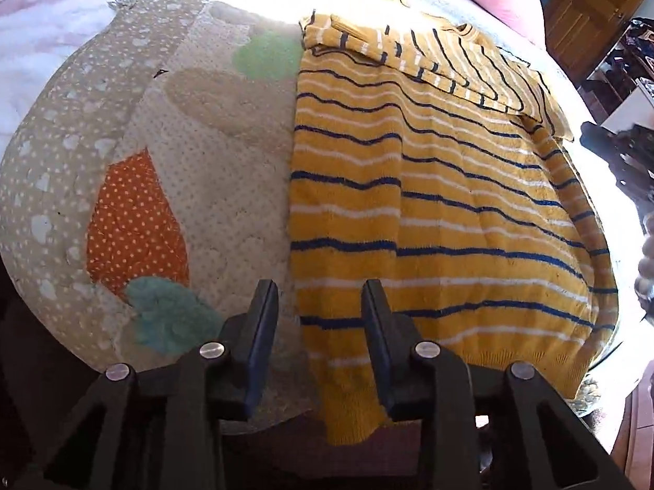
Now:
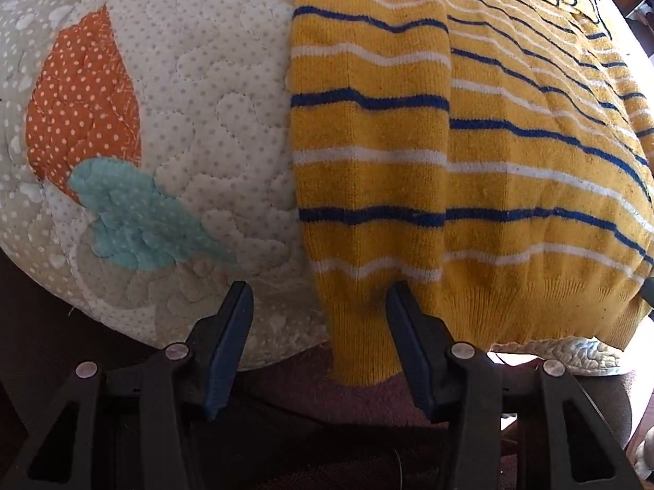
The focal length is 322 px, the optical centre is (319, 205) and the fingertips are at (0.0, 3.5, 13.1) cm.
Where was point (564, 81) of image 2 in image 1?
[500, 195]
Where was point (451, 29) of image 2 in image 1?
[405, 176]
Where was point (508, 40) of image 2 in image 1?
[453, 170]
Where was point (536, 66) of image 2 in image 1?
[476, 188]
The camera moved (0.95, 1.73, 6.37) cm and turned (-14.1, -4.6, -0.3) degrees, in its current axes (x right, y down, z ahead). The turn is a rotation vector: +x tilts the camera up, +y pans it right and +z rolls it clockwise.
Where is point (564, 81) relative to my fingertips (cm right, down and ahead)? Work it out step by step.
Match in image 1: (500, 195)
Lens distortion: too large to triangulate
Estimated depth ~ 15.6 cm
Right of the camera ~ 16.3 cm
Down from the camera ~ -8.3 cm
Offset = (right, down, depth) - fingertips = (16.3, -8.3, 15.6) - (0.0, 3.5, 13.1) = (16.3, -11.8, 2.5) cm
Is that point where the fingertips would close? no
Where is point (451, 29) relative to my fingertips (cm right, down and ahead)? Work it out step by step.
Match in image 1: (405, 176)
Lens distortion: too large to triangulate
Estimated depth ~ 14.1 cm
Right of the camera ~ 6.9 cm
Down from the camera ~ -9.3 cm
Offset = (right, down, depth) - fingertips = (6.9, -9.3, 14.1) - (0.0, 3.5, 13.1) = (6.9, -12.8, 1.0) cm
Is that point where the fingertips would close? no
